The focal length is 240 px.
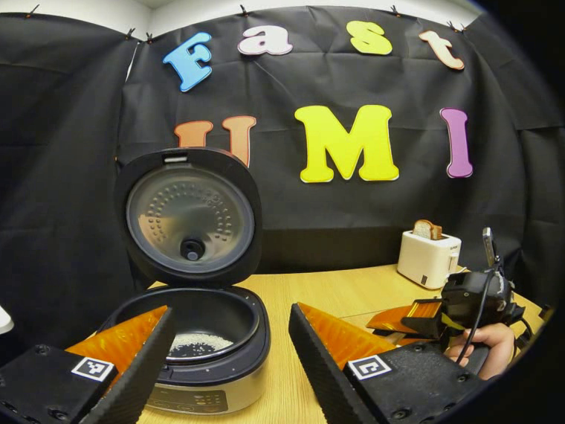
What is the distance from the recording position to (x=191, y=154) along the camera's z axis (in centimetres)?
25.7

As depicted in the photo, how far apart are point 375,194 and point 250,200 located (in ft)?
1.780

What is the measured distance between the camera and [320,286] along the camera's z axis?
656 millimetres

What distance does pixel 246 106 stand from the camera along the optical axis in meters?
0.736

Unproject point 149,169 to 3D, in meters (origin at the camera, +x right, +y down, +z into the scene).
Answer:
(-0.163, -0.061, 0.254)

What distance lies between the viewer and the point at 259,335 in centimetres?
22.5

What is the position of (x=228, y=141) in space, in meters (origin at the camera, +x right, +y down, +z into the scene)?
(-0.175, -0.271, 0.750)

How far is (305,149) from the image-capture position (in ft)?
2.389

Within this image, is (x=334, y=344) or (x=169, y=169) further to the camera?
(x=169, y=169)

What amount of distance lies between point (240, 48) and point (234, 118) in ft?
1.203

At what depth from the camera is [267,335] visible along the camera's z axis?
0.228 meters

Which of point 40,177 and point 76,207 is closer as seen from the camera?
point 40,177

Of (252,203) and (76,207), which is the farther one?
(76,207)

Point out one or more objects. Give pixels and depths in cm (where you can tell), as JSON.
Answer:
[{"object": "pale wooden table", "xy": [282, 416]}, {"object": "little rice", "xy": [201, 340], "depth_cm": 30.7}, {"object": "toaster", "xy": [427, 257], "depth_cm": 54.7}]

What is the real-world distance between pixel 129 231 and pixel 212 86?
71.7cm

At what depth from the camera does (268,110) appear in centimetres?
73.2

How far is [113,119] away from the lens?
0.713 m

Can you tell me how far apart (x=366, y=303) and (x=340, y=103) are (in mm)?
671
